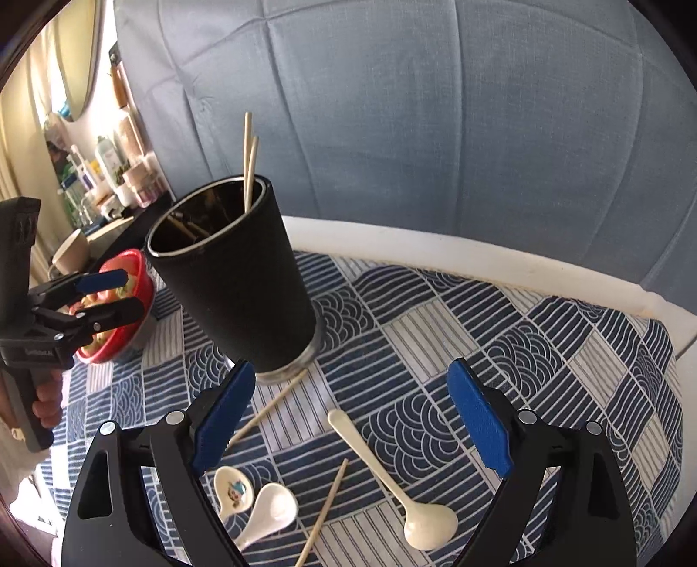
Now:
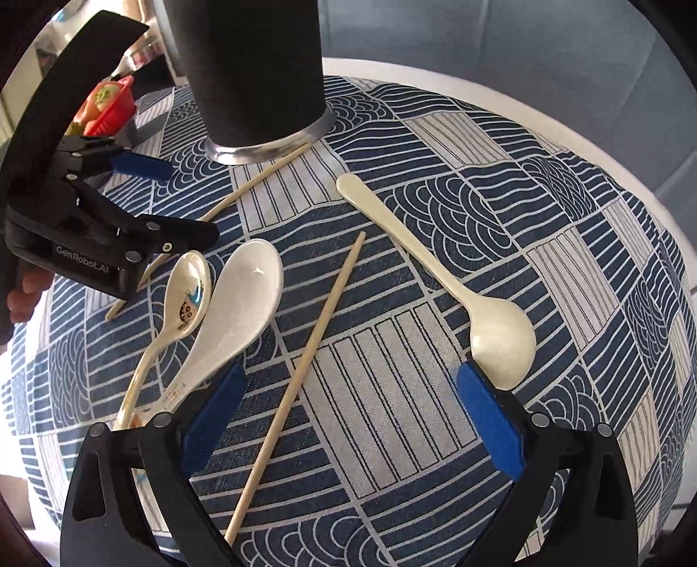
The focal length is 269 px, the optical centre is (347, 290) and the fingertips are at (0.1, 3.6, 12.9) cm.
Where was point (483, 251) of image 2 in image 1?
[432, 461]
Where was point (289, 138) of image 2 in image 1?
[289, 365]
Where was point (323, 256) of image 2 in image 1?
[321, 474]
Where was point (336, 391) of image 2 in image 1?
[334, 549]
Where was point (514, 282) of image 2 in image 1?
[451, 480]
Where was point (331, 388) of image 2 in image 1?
[331, 547]
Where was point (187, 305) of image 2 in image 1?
[233, 491]
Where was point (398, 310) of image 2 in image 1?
[368, 507]
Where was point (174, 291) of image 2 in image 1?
[220, 480]
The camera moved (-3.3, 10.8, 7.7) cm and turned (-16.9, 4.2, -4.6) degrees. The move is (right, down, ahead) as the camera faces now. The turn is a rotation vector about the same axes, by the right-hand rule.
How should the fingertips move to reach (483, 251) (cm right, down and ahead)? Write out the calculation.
In image 1: (432, 461)
Lens distortion: too large to triangulate
Depth by eye ~ 14.1 cm
Right of the camera ~ 8.0 cm
Down from the camera ~ -2.3 cm
From the fingertips = (right, down, depth) - fingertips = (8.0, -2.3, 14.1) - (0.1, 3.6, 12.9) = (7.9, -5.9, 1.2) cm
Between the fingers? no
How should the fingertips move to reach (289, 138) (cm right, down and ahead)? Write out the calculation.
In image 1: (289, 365)
Lens distortion: too large to triangulate
Depth by eye ~ 17.6 cm
Right of the camera ~ -4.3 cm
Down from the camera ~ -11.4 cm
From the fingertips = (right, down, depth) - fingertips = (-4.3, -11.4, 17.6) - (0.1, 3.6, 12.9) = (-4.4, -15.0, 4.7) cm
Between the fingers? no
